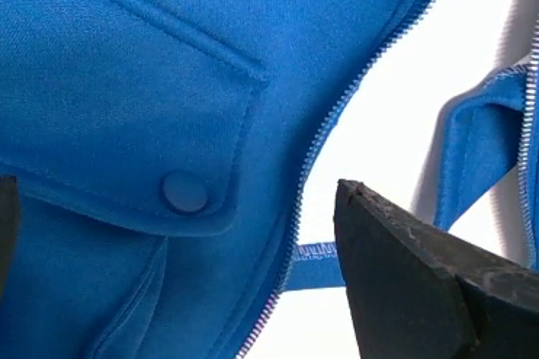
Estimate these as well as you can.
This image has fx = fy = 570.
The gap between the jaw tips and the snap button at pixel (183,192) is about 0.04 meters.
